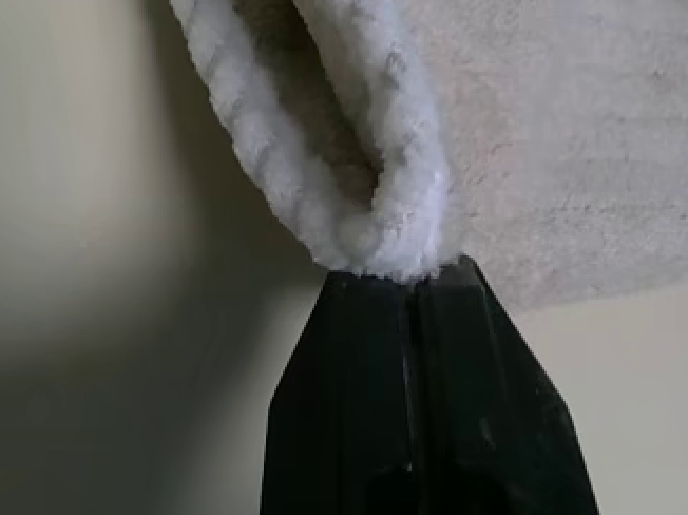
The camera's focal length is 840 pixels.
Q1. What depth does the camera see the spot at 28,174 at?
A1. Its depth is about 0.124 m.

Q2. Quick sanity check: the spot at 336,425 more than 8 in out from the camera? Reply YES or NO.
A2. NO

